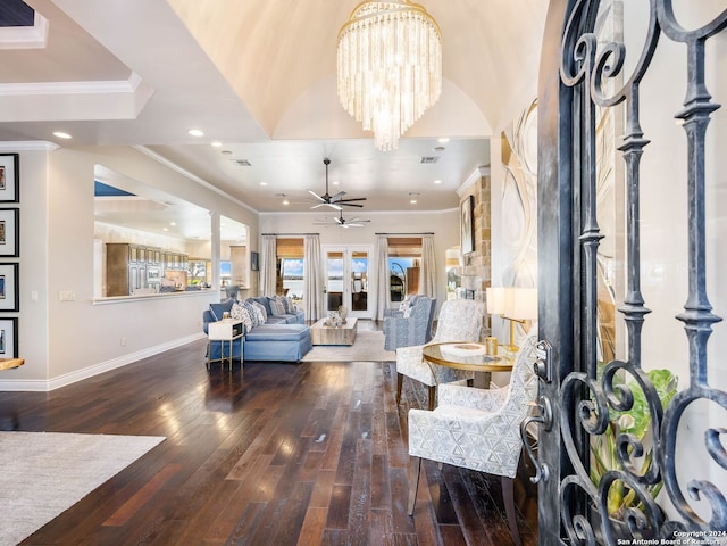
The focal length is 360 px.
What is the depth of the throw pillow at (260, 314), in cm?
625.0
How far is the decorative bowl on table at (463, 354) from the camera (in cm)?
287.7
